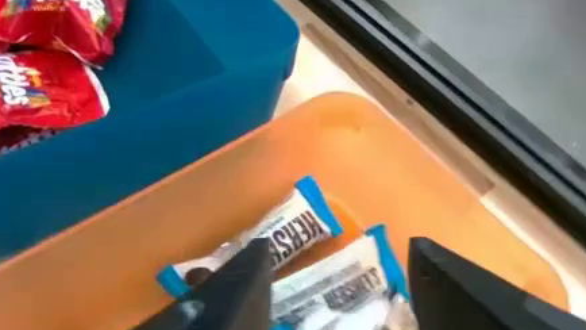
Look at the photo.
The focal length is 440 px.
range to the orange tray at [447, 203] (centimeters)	18
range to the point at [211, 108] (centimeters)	20
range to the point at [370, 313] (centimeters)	19
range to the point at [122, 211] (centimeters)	15
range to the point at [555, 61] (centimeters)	174
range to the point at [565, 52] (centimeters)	178
